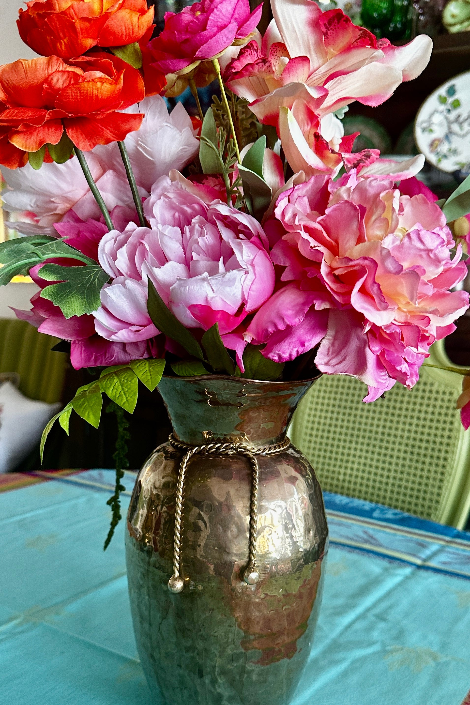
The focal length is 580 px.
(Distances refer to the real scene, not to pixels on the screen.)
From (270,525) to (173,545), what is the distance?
65 millimetres

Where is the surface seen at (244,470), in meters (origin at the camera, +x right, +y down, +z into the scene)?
(0.01, 0.08, 0.38)

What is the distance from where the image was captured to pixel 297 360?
0.40 meters

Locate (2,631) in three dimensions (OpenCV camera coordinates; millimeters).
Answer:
(-215, 258, 533)

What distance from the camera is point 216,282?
30 centimetres

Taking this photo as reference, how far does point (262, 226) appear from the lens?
36cm

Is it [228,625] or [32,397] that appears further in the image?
[32,397]

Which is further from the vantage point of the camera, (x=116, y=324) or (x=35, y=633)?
(x=35, y=633)

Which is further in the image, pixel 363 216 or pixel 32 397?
pixel 32 397

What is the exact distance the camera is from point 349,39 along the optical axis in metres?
0.33

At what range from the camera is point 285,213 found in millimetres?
311

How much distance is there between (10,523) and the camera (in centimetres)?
79

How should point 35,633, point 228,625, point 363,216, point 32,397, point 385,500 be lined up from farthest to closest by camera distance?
point 32,397 > point 385,500 > point 35,633 > point 228,625 > point 363,216

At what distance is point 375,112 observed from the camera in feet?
5.41

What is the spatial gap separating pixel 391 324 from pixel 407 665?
1.14 feet

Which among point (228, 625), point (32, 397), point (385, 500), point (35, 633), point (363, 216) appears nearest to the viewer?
point (363, 216)

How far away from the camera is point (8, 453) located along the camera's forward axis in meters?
1.80

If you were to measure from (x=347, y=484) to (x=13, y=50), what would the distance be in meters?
2.41

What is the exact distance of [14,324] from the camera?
2.17 meters

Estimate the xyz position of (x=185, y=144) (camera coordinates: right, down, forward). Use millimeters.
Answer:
(-32, -135, 375)

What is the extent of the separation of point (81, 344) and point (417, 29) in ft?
4.70

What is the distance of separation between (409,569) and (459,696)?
23cm

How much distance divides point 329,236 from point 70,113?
16 cm
